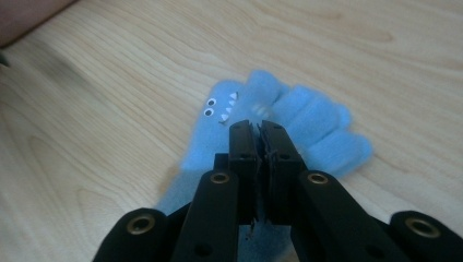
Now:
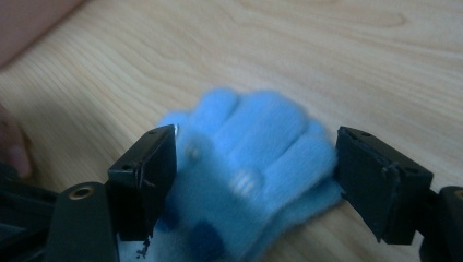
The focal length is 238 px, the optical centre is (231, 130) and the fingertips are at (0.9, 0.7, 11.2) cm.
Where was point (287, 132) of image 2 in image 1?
[327, 125]
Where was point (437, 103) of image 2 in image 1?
[417, 99]
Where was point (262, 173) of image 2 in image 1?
[307, 150]
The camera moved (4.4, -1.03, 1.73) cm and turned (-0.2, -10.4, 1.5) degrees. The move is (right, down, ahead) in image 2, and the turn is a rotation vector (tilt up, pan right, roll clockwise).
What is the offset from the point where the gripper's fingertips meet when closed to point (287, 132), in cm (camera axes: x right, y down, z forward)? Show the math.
Match in image 1: (327, 125)
Lens distortion: small
Without the rotation = (327, 125) rotated by (0.2, 10.4, -1.5) degrees = (382, 120)
Parallax in x = 382 - 287 = 95 px
Pixels from centre = 382 - 231 = 151 px
Depth = (focal length · move right - pixels from centre · move ahead) / parallax = (238 · 4.4 - 151 · 1.73) / 95 = (1047.2 - 261.23) / 95 = 785.97 / 95 = 8.3 cm
Right of the camera = (x - centre x) · depth / focal length = (287 - 231) · 8.3 / 238 = 2.0 cm
Down from the camera = (y - centre y) · depth / focal length = (132 - 130) · 8.3 / 238 = 0.1 cm
From the fingertips = (right, down, depth) - fingertips = (2.0, 0.1, 8.3) - (0.9, 0.7, 11.2) = (1.1, -0.6, -2.9) cm
Would the fingertips close on that exact spot? maybe
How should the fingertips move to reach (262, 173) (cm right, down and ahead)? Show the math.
Match in image 1: (307, 150)
Lens distortion: small
Without the rotation = (307, 150) rotated by (0.2, 10.4, -1.5) degrees = (359, 148)
Parallax in x = 359 - 262 = 97 px
Pixels from centre = 359 - 231 = 128 px
Depth = (focal length · move right - pixels from centre · move ahead) / parallax = (238 · 4.4 - 128 · 1.73) / 97 = (1047.2 - 221.44) / 97 = 825.76 / 97 = 8.5 cm
Right of the camera = (x - centre x) · depth / focal length = (262 - 231) · 8.5 / 238 = 1.1 cm
Down from the camera = (y - centre y) · depth / focal length = (173 - 130) · 8.5 / 238 = 1.5 cm
From the fingertips = (right, down, depth) - fingertips = (1.1, 1.5, 8.5) - (0.9, 0.7, 11.2) = (0.2, 0.8, -2.7) cm
Would the fingertips close on that exact spot? maybe
